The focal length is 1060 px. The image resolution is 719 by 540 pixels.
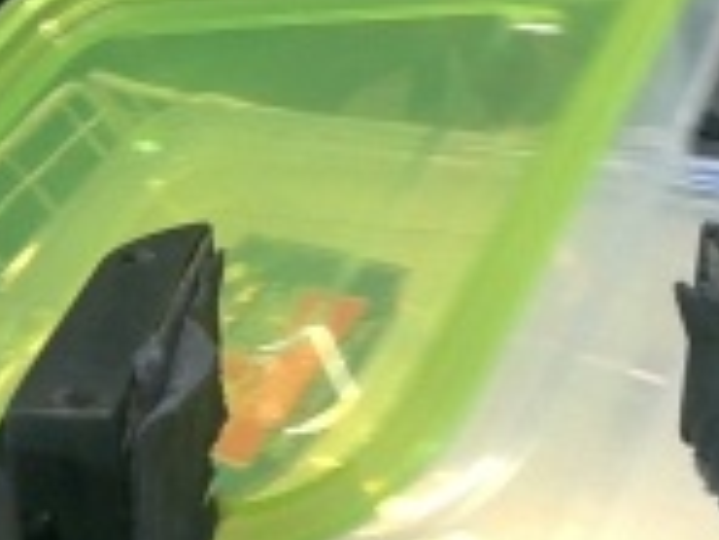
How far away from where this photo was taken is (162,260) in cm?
10.5

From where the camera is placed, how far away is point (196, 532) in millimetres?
93

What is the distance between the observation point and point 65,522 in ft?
0.249

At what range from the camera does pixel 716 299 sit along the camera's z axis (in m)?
0.106

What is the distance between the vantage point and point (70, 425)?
7.4 centimetres

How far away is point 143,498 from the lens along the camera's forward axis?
7.7cm
